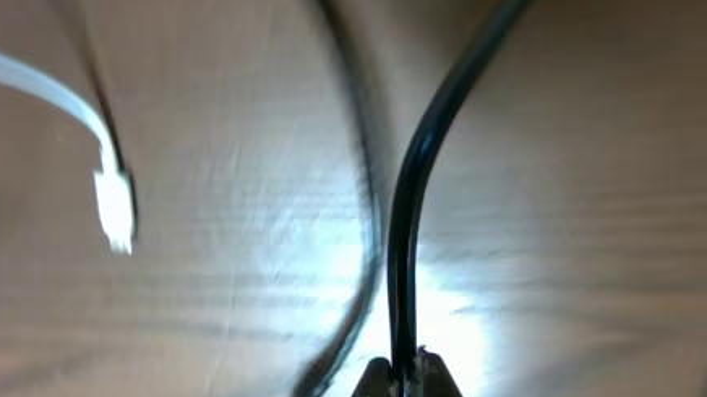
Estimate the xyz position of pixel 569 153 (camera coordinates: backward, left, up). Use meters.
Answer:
(-0.143, -0.061, 0.013)

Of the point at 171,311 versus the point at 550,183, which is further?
the point at 171,311

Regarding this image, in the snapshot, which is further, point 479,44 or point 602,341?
point 602,341

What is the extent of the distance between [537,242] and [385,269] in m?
0.048

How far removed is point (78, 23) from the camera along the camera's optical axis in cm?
15.4

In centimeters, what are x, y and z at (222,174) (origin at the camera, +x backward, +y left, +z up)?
(-16.3, 3.9, 0.7)

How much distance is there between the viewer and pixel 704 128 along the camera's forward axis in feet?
0.442

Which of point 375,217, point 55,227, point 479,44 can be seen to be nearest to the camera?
point 479,44

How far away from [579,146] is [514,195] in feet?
0.073

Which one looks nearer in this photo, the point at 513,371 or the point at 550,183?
the point at 550,183

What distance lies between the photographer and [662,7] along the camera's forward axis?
0.416 ft

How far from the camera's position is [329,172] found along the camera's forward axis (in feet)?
0.516

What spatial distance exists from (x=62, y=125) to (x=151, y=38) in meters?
0.042

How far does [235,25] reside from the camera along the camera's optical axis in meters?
0.147

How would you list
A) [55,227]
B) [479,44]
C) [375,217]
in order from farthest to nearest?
[55,227] → [375,217] → [479,44]

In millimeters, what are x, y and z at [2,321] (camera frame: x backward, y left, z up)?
(-200, 129, -46)

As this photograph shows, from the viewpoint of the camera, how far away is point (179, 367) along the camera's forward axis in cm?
19.4

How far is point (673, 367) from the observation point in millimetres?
161

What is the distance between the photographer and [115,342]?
195mm

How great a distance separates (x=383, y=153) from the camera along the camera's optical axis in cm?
15.2

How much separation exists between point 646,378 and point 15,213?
21.6cm

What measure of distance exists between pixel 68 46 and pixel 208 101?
1.65 inches
